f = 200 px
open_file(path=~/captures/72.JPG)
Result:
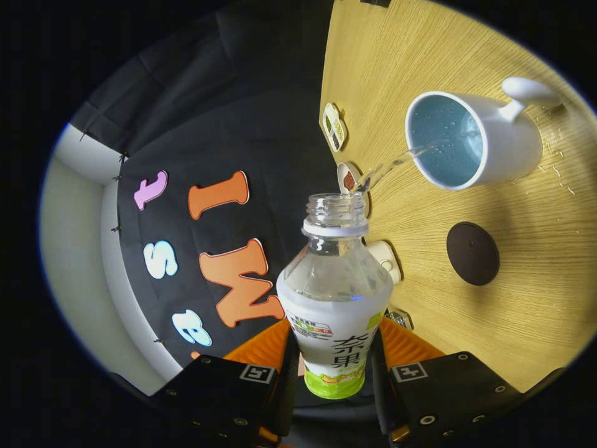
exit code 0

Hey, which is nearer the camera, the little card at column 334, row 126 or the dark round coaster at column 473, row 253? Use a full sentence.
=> Comparing the little card at column 334, row 126 with the dark round coaster at column 473, row 253, the nearer to the camera is the dark round coaster.
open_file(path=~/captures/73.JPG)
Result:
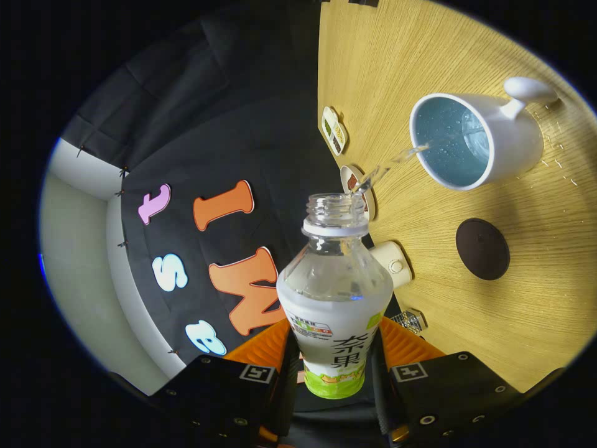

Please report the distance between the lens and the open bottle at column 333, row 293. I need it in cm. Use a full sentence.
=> From the look of it, the open bottle at column 333, row 293 is 8.4 centimeters from the camera.
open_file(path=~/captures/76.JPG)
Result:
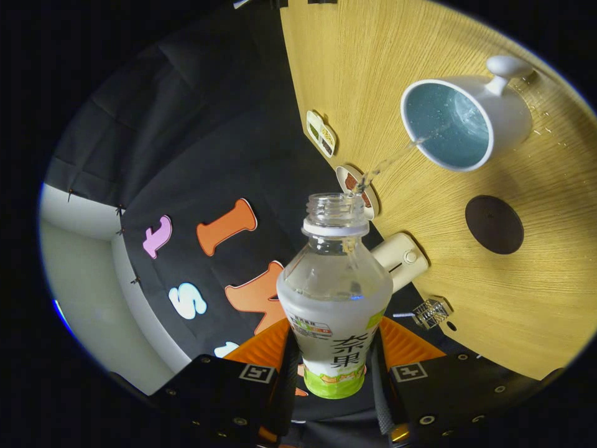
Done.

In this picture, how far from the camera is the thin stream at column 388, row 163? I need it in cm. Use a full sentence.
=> Relative to the camera, the thin stream at column 388, row 163 sits at a depth of 40.5 centimeters.
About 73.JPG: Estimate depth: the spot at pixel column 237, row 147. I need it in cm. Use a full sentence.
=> The distance from the camera to the spot at pixel column 237, row 147 is 90.0 centimeters.
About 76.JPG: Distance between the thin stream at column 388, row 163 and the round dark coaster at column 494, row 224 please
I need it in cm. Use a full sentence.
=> The 3D distance between the thin stream at column 388, row 163 and the round dark coaster at column 494, row 224 comes to 27.5 centimeters.
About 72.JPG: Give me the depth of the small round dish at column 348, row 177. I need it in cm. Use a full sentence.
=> Along the camera's viewing axis, the small round dish at column 348, row 177 is 62.5 centimeters out.
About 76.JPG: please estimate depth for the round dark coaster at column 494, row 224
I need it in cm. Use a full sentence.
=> Measured from the camera, the round dark coaster at column 494, row 224 is 20.0 centimeters away.
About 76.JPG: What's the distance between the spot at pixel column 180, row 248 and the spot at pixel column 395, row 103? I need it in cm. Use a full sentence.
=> The Euclidean distance from the spot at pixel column 180, row 248 to the spot at pixel column 395, row 103 measures 106.1 centimeters.
